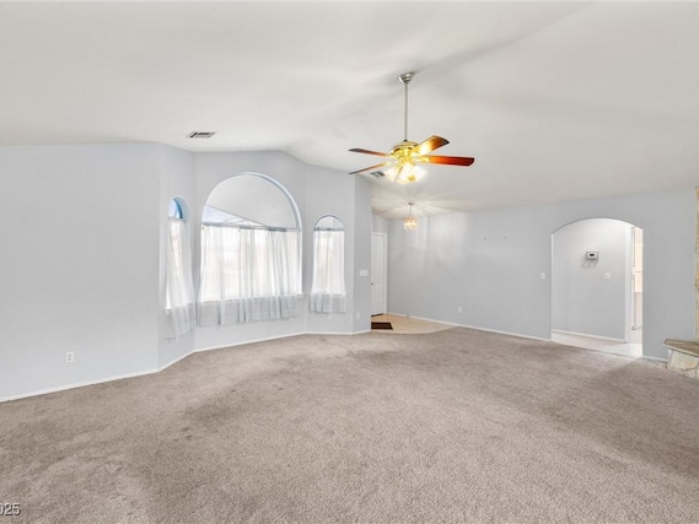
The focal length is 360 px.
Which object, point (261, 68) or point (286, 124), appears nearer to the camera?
point (261, 68)

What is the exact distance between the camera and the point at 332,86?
10.2ft

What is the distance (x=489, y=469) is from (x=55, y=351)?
423 cm

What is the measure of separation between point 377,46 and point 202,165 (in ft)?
11.7

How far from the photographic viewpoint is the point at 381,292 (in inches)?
371

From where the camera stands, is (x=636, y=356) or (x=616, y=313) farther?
(x=616, y=313)

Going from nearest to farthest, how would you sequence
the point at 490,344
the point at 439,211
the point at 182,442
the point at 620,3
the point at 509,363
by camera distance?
the point at 620,3
the point at 182,442
the point at 509,363
the point at 490,344
the point at 439,211

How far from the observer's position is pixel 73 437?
274 cm

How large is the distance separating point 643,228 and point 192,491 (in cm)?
644

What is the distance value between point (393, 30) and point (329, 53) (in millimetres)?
462

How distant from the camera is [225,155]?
17.5 ft

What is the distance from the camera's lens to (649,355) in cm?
522

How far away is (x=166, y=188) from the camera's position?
4395 millimetres

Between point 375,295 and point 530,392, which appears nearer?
point 530,392

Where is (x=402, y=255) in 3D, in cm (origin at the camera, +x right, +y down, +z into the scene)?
(135, -16, 912)

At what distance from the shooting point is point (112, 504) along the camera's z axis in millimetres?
1999

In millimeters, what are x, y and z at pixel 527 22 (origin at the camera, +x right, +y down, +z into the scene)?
(1161, -1561, 2346)

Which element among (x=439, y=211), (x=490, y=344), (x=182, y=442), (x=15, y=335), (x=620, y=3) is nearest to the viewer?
(x=620, y=3)

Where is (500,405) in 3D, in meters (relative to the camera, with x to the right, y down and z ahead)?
(1.44, 1.37, 3.42)

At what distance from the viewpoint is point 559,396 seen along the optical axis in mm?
3670

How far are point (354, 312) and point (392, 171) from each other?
3.76 m

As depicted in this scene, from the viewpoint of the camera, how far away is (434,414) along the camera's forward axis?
3.22 metres

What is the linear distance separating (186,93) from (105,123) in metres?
1.01
